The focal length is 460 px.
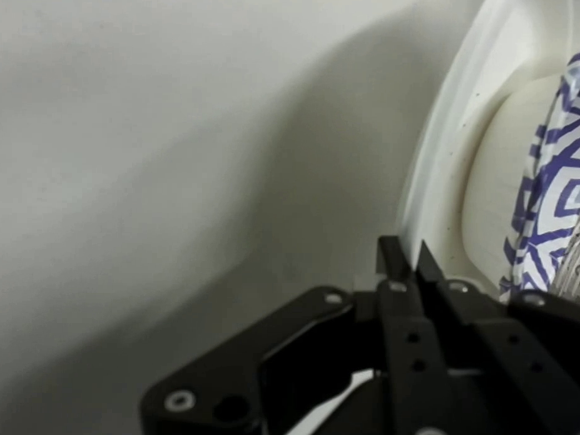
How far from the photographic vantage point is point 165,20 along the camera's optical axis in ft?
0.511

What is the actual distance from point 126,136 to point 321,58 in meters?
0.100

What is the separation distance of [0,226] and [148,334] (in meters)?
0.080

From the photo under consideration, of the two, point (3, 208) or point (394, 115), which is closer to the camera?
point (3, 208)

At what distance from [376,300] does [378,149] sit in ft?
0.581

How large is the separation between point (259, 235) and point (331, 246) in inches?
2.70

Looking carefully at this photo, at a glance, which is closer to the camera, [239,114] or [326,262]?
[239,114]

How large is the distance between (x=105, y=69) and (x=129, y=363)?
0.122 metres

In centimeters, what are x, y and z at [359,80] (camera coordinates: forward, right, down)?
(24.1, 3.7, -7.3)

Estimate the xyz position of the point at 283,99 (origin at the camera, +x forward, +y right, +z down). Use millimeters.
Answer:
(208, -3, -53)

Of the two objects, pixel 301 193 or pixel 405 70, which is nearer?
pixel 301 193

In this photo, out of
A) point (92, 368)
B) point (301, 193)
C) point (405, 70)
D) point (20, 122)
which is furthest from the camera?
point (405, 70)

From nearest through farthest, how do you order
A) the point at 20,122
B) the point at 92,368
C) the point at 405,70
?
the point at 20,122
the point at 92,368
the point at 405,70

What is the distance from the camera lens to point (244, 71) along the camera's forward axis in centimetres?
18.7

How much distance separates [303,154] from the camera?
0.231 meters

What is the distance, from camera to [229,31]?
0.175 metres

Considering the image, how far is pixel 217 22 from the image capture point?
6.67 inches

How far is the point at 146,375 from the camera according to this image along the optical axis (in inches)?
8.30

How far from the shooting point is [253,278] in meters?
0.240

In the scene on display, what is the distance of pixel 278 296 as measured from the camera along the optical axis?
0.263m

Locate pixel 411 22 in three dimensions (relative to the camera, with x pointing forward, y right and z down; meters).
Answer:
(0.257, 0.069, -0.110)

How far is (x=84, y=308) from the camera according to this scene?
0.176 meters
